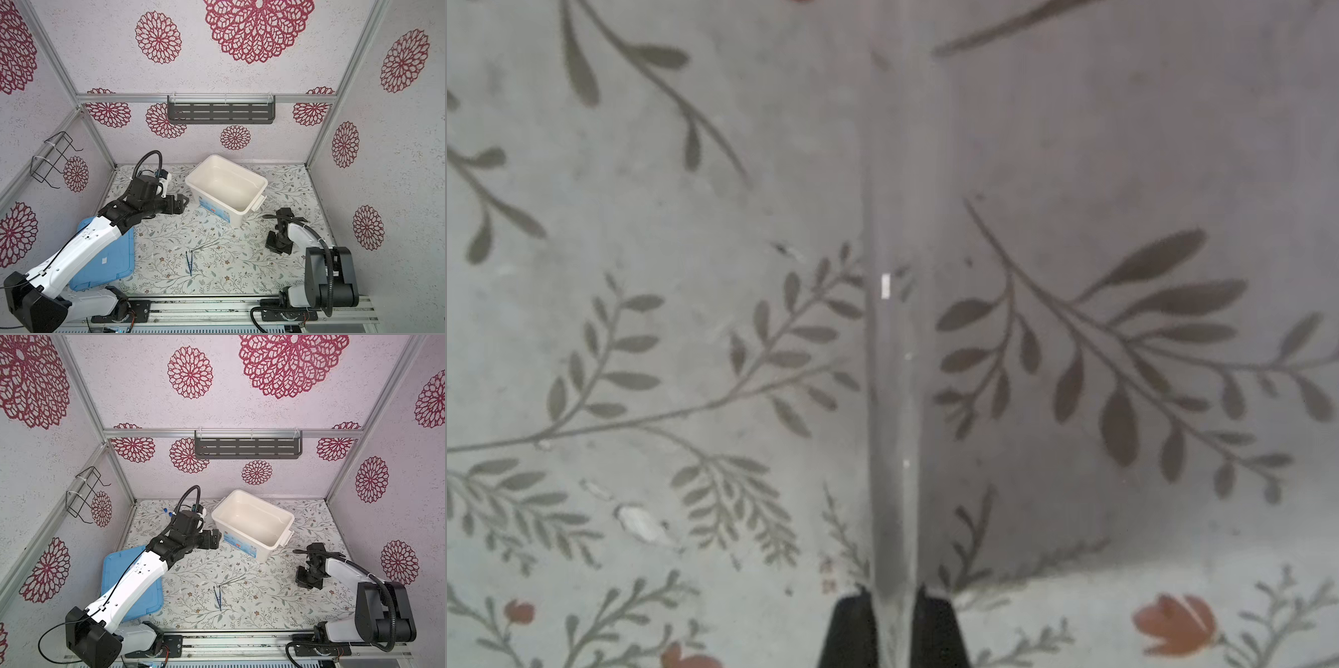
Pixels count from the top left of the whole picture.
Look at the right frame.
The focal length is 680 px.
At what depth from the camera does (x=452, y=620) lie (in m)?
0.130

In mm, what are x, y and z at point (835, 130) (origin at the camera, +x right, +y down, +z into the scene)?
(-6, -22, 74)

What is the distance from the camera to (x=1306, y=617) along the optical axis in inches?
3.88

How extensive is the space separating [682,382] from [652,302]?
1.2 centimetres

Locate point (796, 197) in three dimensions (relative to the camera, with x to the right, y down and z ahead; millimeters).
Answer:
(-11, -15, 79)

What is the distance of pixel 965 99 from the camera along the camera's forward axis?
0.071 metres

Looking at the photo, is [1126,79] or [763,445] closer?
[1126,79]

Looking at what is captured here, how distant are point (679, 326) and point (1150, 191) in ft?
0.201

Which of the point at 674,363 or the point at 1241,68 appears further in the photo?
the point at 674,363

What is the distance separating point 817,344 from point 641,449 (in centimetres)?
3.4

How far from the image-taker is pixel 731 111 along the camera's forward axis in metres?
0.075

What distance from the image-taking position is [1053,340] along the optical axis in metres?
0.083

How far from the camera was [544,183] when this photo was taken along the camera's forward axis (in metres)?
0.083

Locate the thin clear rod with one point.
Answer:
(893, 293)

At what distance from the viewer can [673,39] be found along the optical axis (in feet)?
0.237

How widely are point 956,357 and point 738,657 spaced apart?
0.070m

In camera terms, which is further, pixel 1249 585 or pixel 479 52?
pixel 1249 585

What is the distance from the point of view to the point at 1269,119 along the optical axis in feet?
0.220
